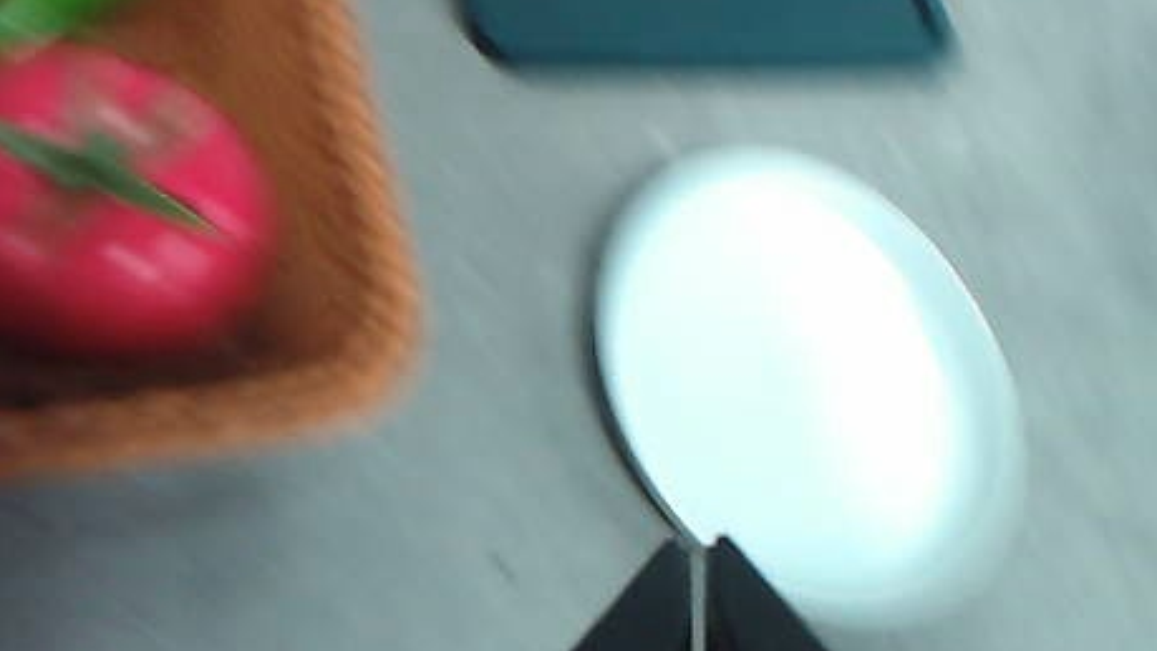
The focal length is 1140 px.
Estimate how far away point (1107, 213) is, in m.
0.608
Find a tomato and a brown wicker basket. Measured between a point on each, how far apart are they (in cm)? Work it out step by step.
Tomato: pixel (66, 268), depth ~ 26.7 cm
Brown wicker basket: pixel (245, 18), depth ~ 35.8 cm
Difference in the image plane ~ 8.0 cm
Depth difference = 35.8 - 26.7 = 9.1 cm
Distance = sqrt(difference in the image plane**2 + depth difference**2) = sqrt(8.0**2 + 9.1**2) = 12.1 cm
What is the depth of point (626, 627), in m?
0.101
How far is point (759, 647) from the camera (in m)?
0.096
